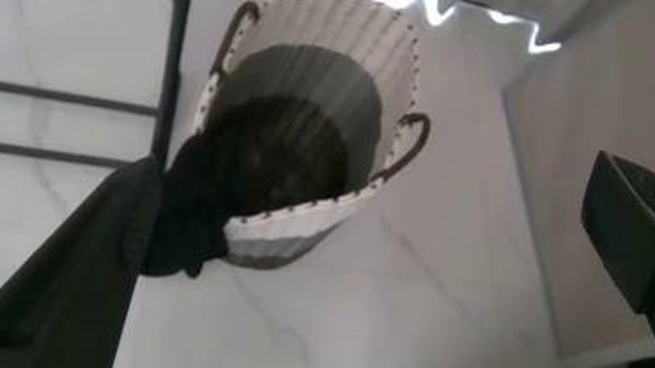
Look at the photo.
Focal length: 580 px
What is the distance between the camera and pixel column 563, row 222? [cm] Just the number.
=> 141.8
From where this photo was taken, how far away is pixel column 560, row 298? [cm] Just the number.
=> 138.7
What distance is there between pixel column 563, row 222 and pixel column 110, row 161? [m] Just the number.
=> 1.076
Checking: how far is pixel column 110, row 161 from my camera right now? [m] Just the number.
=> 1.191
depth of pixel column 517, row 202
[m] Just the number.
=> 1.531
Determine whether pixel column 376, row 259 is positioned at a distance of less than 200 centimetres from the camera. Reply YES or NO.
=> YES
